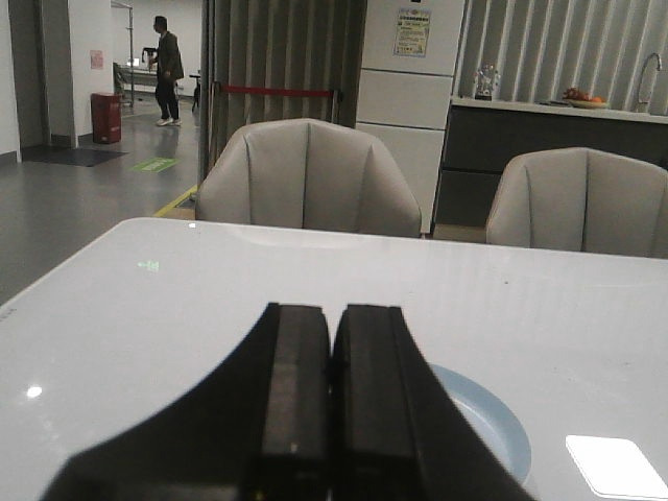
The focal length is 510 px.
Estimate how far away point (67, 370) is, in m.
0.463
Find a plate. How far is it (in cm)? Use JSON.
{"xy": [491, 423], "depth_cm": 44.4}
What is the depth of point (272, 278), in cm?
71.3
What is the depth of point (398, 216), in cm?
113.4
